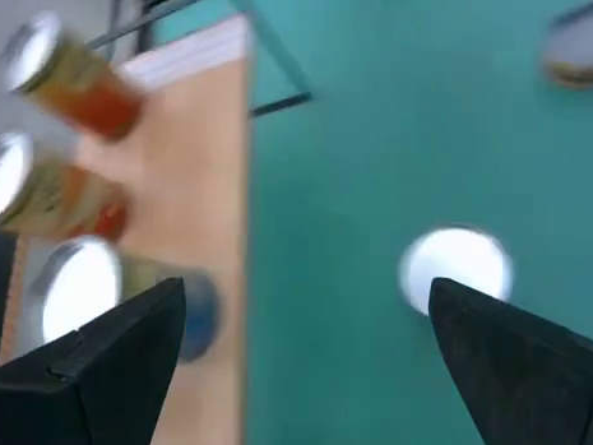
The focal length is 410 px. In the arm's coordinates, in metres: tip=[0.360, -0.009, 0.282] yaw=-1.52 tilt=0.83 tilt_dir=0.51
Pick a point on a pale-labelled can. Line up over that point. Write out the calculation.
Pale-labelled can: at (40, 198)
Going straight down, the gripper lands at: (433, 356)
Error right in the image ≈ -0.212 m
Error up in the image ≈ 0.097 m
Image right, in the arm's axes = (cos(yaw), sin(yaw)) = (cos(-1.52), sin(-1.52)) = (0.051, -0.999)
Image up, in the arm's axes = (-sin(yaw), cos(yaw)) = (0.999, 0.051)
Move = error right * image right + error up * image up = -0.212 * (0.051, -0.999) + 0.097 * (0.999, 0.051) = (0.086, 0.217) m
New position = tip + move = (0.360, -0.009) + (0.086, 0.217) = (0.446, 0.208) m
Distance to move = sqrt(0.086^2 + 0.217^2) = 0.233 m
Lined up already (within 0.02 m)? 0.233 >= 0.02, so no
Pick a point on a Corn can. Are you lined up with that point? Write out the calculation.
Corn can: at (91, 277)
Going straight down, the gripper lands at: (433, 356)
Error right in the image ≈ -0.144 m
Error up in the image ≈ 0.032 m
Image right, in the arm's axes = (cos(yaw), sin(yaw)) = (cos(-1.52), sin(-1.52)) = (0.051, -0.999)
Image up, in the arm's axes = (-sin(yaw), cos(yaw)) = (0.999, 0.051)
Move = error right * image right + error up * image up = -0.144 * (0.051, -0.999) + 0.032 * (0.999, 0.051) = (0.025, 0.145) m
New position = tip + move = (0.360, -0.009) + (0.025, 0.145) = (0.385, 0.136) m
Distance to move = sqrt(0.025^2 + 0.145^2) = 0.147 m
Lined up (within 0.02 m)? 0.147 >= 0.02, so no
